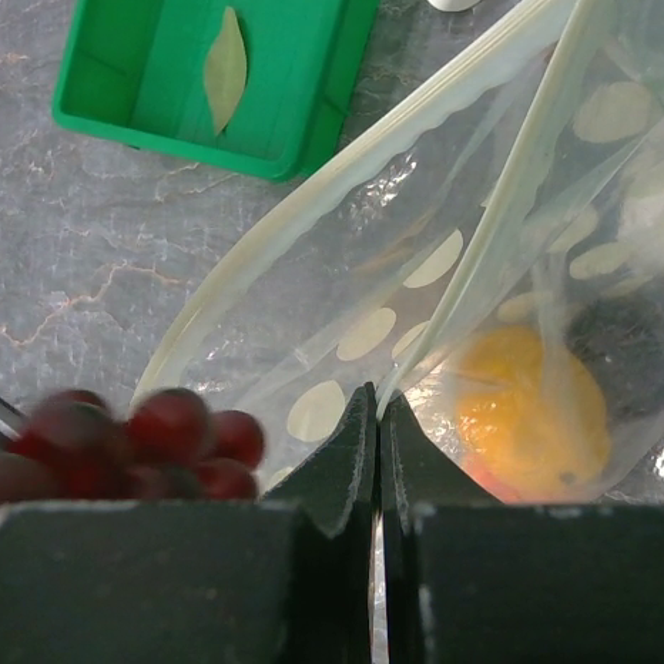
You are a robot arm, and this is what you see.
1. Estimate the actual length of the leaf.
9.5 cm.
